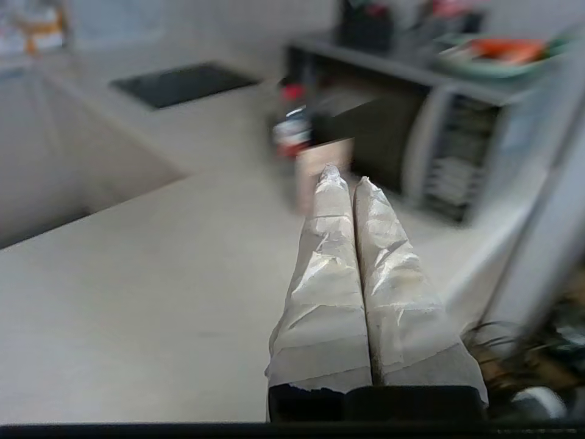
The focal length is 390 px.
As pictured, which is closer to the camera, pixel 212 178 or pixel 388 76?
pixel 388 76

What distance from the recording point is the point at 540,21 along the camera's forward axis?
798 millimetres

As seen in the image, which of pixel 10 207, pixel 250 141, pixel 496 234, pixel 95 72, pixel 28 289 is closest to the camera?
pixel 28 289

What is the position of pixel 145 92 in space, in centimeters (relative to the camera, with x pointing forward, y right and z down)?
(128.7, -46.8, -40.5)

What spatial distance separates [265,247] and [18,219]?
1498 millimetres

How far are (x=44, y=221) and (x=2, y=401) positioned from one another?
1552 millimetres

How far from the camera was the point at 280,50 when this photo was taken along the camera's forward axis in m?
1.516

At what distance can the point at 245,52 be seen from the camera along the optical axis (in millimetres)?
1639

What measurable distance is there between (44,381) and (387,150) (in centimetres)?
66.1

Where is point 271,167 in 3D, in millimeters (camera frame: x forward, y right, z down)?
(924, -48, -119)

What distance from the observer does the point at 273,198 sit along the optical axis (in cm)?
82.9

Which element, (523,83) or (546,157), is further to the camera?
(546,157)

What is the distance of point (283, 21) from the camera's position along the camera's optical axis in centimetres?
144.9

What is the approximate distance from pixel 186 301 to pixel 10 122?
4.499 ft

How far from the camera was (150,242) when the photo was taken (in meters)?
0.700

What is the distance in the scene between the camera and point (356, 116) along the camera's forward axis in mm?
786

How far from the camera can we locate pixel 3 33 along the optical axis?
155.4 centimetres

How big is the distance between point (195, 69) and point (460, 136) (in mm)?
1136

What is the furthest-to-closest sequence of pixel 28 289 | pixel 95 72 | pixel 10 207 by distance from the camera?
1. pixel 10 207
2. pixel 95 72
3. pixel 28 289

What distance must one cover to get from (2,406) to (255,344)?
0.980 feet

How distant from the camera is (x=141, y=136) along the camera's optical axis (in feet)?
3.437

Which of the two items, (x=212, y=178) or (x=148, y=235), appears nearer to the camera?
(x=148, y=235)

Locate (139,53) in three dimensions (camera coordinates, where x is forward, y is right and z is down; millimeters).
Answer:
(1569, -594, -646)
